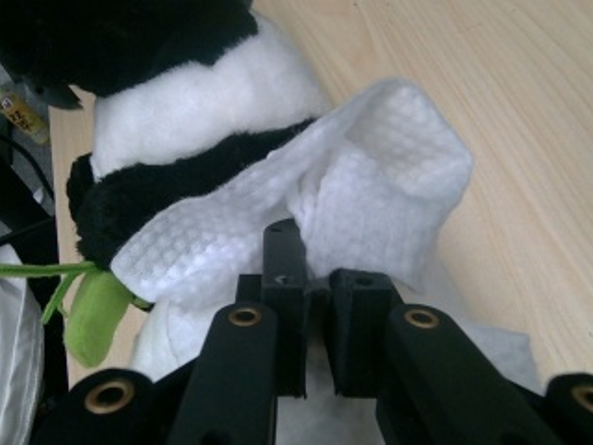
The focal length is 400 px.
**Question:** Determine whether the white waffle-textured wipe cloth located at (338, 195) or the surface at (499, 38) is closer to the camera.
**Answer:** white waffle-textured wipe cloth located at (338, 195)

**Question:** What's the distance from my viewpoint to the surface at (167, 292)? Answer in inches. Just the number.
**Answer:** 4.4

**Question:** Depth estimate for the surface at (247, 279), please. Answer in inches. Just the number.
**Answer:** 3.7

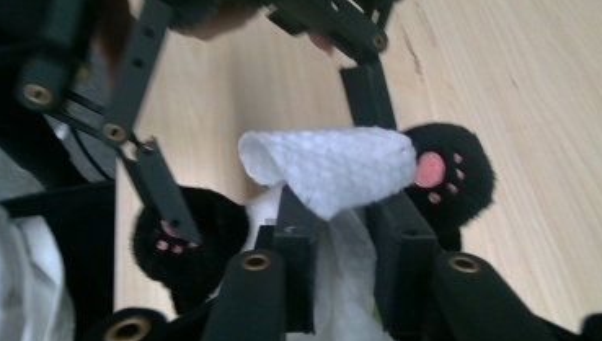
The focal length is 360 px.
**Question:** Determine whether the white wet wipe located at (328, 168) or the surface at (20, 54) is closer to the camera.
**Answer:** white wet wipe located at (328, 168)

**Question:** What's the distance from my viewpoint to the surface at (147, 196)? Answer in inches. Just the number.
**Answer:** 4.8

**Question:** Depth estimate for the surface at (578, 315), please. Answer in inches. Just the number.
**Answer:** 9.2

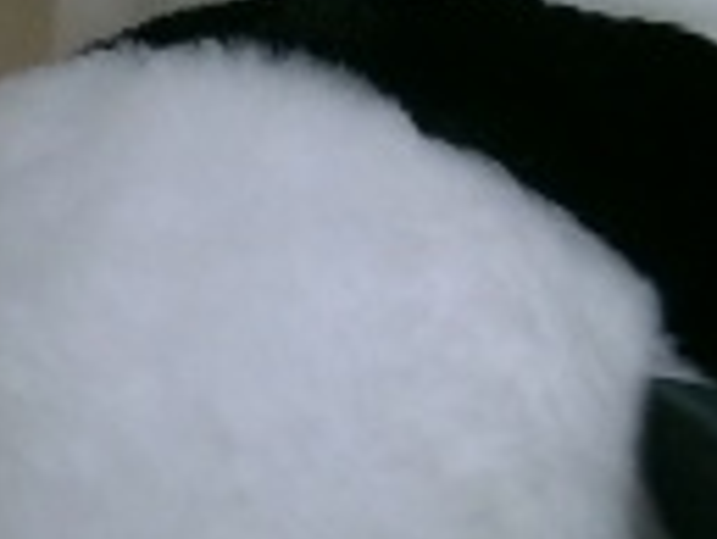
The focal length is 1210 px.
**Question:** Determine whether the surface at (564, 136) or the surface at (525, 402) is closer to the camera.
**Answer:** surface at (525, 402)

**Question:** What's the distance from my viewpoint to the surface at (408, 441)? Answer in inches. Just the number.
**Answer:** 3.4

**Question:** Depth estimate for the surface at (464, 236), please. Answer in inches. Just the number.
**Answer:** 3.9

